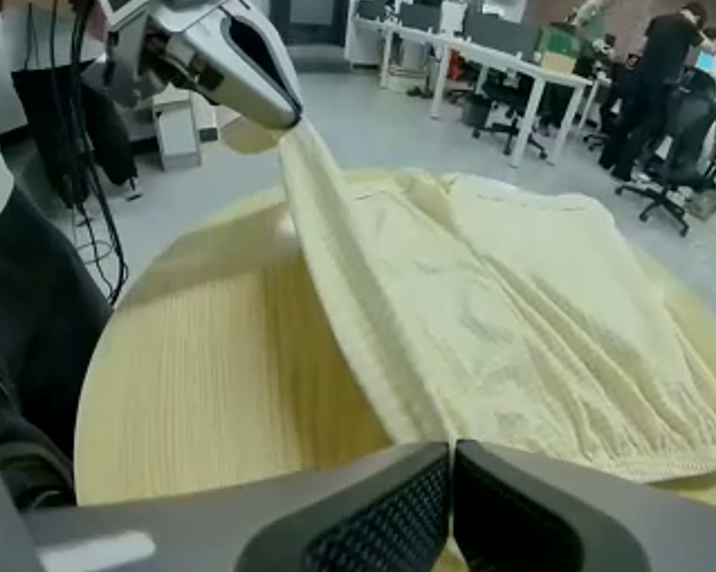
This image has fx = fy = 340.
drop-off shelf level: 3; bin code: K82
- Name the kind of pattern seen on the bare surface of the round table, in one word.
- Woodgrain
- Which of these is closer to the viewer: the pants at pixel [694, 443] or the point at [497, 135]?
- The pants at pixel [694, 443]
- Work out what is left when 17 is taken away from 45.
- Taking 17 away from 45 leaves 28.
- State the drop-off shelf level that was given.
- The drop-off shelf level is 3.
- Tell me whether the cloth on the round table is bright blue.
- No, it isn't.
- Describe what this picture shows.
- A robot gripper holds up part of a pale yellow cloth item on a round wooden table, with desks, chairs and people in an office behind it.
